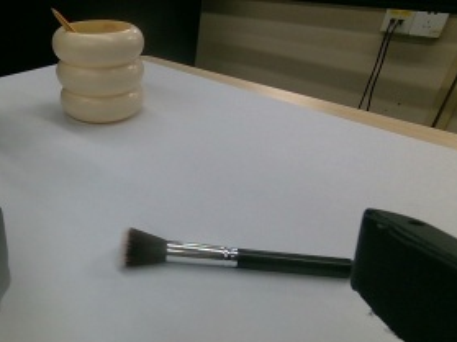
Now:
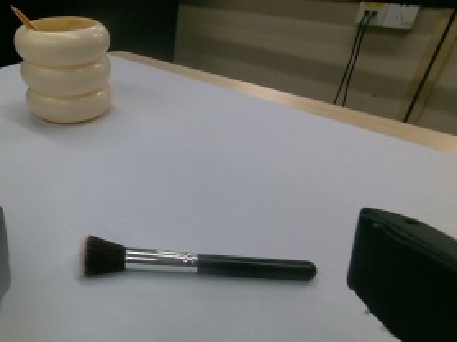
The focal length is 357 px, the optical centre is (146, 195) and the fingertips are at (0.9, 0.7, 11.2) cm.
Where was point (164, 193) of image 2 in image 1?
[199, 191]
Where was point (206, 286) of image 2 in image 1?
[245, 280]
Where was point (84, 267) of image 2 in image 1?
[125, 258]
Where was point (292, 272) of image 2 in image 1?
[331, 269]
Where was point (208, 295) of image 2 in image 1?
[246, 289]
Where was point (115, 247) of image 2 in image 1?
[157, 240]
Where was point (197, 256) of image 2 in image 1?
[238, 250]
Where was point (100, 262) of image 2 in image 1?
[142, 254]
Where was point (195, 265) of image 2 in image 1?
[235, 260]
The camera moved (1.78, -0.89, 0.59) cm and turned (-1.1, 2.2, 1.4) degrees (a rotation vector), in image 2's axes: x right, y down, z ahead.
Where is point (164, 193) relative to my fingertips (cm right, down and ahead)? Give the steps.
Match in image 1: (199, 191)
Lens distortion: small
With the camera's turn undone = (199, 191) rotated by (1.1, -2.2, -1.4) degrees = (185, 183)
Shift in x = 185 - 164 = 21 px
Pixels from centre = 185 - 146 = 39 px
Depth = (focal length * move right - pixels from centre * move ahead) / shift = (357 * 1.78 - 39 * 0.59) / 21 = (635.46 - 23.01) / 21 = 612.45 / 21 = 29.2 cm
Right of the camera = (x - centre x) * depth / focal length = (164 - 146) * 29.2 / 357 = 1.5 cm
Down from the camera = (y - centre y) * depth / focal length = (193 - 195) * 29.2 / 357 = -0.2 cm
Offset = (right, down, depth) - fingertips = (1.5, -0.2, 29.2) - (0.9, 0.7, 11.2) = (0.6, -0.9, 18.0) cm
Between the fingers? no
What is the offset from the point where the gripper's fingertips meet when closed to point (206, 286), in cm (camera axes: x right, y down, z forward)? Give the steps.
Match in image 1: (245, 280)
Lens distortion: small
With the camera's turn undone = (245, 280) rotated by (1.1, -2.2, -1.4) degrees = (232, 270)
Shift in x = 232 - 206 = 26 px
Pixels from centre = 232 - 146 = 86 px
Depth = (focal length * move right - pixels from centre * move ahead) / shift = (357 * 1.78 - 86 * 0.59) / 26 = (635.46 - 50.74) / 26 = 584.72 / 26 = 22.5 cm
Right of the camera = (x - centre x) * depth / focal length = (206 - 146) * 22.5 / 357 = 3.8 cm
Down from the camera = (y - centre y) * depth / focal length = (286 - 195) * 22.5 / 357 = 5.7 cm
Offset = (right, down, depth) - fingertips = (3.8, 5.7, 22.5) - (0.9, 0.7, 11.2) = (2.9, 5.0, 11.3) cm
Between the fingers? no
